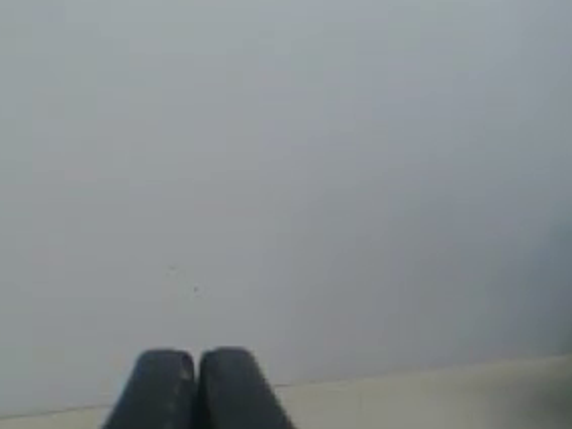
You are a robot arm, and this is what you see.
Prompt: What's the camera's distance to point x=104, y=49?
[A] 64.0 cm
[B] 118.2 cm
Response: [A]

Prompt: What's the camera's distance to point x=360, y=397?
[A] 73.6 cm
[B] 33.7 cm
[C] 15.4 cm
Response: [A]

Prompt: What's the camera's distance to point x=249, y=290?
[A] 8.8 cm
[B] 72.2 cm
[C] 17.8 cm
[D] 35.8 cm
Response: [B]

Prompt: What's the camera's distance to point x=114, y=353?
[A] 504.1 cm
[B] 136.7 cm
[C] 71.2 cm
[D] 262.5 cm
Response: [C]

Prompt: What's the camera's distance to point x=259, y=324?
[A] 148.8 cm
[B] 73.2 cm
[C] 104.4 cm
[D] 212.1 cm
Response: [B]

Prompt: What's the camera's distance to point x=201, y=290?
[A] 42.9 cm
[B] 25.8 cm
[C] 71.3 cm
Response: [C]

